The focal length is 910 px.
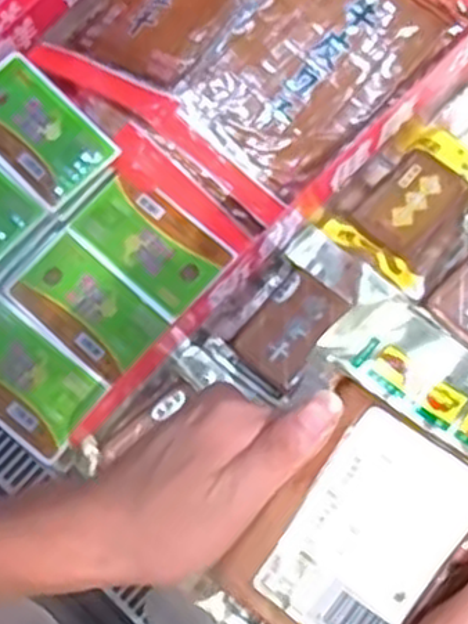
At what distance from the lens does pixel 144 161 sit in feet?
2.758

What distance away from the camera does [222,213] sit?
836 millimetres

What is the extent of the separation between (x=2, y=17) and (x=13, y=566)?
23.39 inches

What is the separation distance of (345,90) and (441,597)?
56.1 cm

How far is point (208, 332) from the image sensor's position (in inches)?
33.29

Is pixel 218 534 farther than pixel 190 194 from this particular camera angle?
No

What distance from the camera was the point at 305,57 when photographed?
2.763ft

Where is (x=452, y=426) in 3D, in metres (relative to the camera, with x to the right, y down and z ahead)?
(0.090, 0.047, 0.384)

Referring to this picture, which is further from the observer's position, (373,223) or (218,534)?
(373,223)

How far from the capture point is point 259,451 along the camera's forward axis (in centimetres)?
37.9

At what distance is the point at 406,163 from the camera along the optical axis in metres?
0.893

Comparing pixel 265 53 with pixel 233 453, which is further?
pixel 265 53

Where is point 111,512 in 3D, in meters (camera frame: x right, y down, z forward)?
(-0.053, 0.086, 0.392)

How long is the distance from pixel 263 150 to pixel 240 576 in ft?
1.688

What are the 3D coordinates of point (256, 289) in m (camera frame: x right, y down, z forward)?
(0.021, -0.021, 0.856)

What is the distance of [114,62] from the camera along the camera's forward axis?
0.865 metres

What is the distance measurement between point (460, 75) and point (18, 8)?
43.2 cm

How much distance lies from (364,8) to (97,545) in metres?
0.615

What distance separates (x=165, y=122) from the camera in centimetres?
83.7

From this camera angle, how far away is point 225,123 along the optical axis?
2.726 ft

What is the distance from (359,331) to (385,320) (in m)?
0.012
